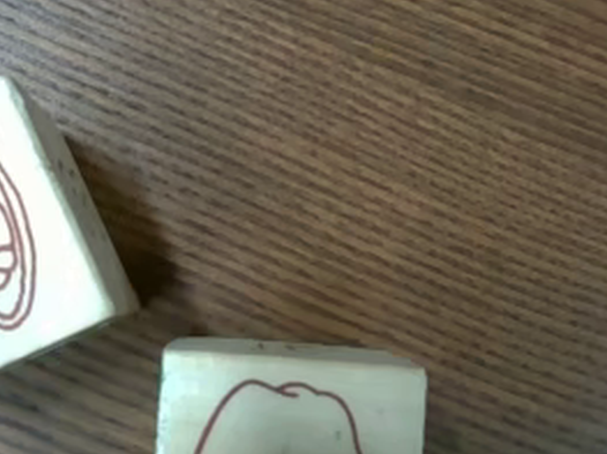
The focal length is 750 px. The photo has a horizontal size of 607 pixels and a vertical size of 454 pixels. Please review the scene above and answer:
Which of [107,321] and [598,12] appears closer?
[107,321]

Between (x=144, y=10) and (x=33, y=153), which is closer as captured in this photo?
(x=33, y=153)

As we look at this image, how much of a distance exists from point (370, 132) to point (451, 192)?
0.052 feet

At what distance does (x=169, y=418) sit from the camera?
0.084 m

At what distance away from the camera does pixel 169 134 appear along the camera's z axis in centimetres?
11.6

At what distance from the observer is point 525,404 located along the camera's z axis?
0.118 m

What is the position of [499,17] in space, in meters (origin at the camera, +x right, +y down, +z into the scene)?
(0.032, -0.034, 0.123)

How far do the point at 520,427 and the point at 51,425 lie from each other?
0.237 feet

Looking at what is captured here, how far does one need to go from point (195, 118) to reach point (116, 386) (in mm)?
43

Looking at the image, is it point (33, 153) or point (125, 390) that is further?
point (125, 390)

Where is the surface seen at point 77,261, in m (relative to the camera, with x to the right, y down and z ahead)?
(-0.025, 0.004, 0.083)

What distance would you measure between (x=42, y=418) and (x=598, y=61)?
0.343 feet

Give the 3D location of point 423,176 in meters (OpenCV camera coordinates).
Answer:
(0.019, -0.008, 0.120)

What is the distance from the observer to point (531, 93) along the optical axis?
12.3 centimetres

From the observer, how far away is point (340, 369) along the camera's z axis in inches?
3.37

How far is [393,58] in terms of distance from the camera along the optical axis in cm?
12.1

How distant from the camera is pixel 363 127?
11.9 centimetres

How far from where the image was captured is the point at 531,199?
4.78 inches

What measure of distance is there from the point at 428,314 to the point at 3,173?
66mm

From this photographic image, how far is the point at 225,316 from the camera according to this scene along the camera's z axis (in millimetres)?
114

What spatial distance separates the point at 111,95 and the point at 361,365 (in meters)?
0.059
